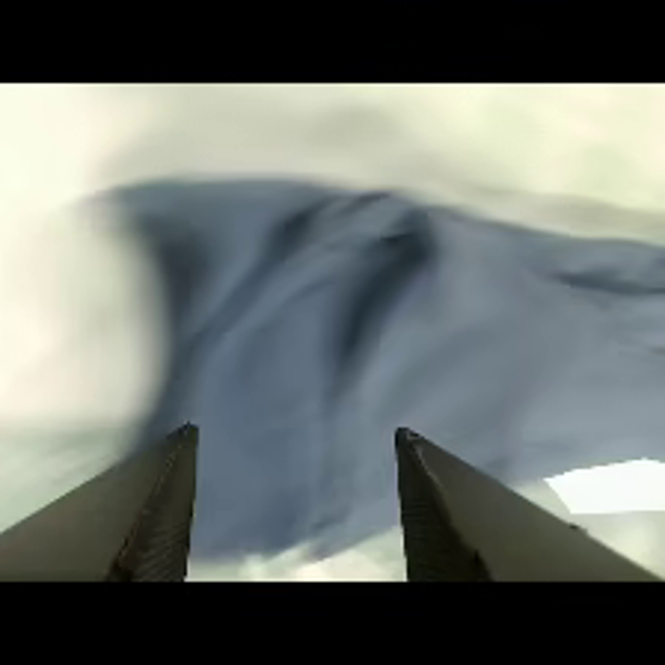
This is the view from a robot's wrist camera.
The spot at pixel x=339, y=310 — depth? Report lengths in centimetres. Roughly is fine.

30 centimetres

Which lies at the greater depth: the spot at pixel x=301, y=509 or the spot at pixel x=512, y=464?

the spot at pixel x=512, y=464

What's the distance to the spot at pixel x=149, y=384 from the camera position? Report lengths in centimetres. Roughly is fine.

27 centimetres

So how far away from us is the spot at pixel x=500, y=283 in this picture? Report lengths in centimetres. Roughly is fine.

35 centimetres

What distance is the spot at pixel x=621, y=135 from the camera at? Report lengths in centimetres. Roughly is fine.

36 centimetres

The spot at pixel x=518, y=461 — depth? Report lengths in centimetres. Roughly is fine.

43 centimetres

